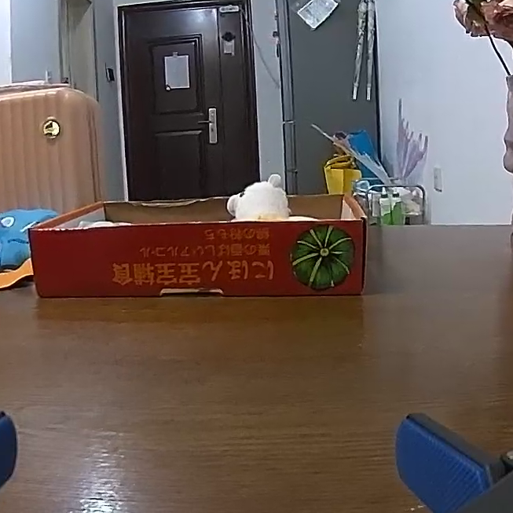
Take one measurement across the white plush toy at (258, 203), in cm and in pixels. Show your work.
True size ≈ 6.3 cm
Opposite edges: (228, 212), (286, 195)
Apparent size = √((286 − 228)² + (212 − 195)²) = 60 px
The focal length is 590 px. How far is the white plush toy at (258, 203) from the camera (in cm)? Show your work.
Distance from the camera = focal length × true size / apparent size = 590 × 6.3 / 60 = 62.0 cm
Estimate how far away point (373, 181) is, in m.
2.64
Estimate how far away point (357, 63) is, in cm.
311.1
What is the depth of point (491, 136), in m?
1.50
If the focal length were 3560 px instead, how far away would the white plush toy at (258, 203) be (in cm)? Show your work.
Distance from the camera = focal length × true size / apparent size = 3560 × 6.3 / 60 = 373.8 cm
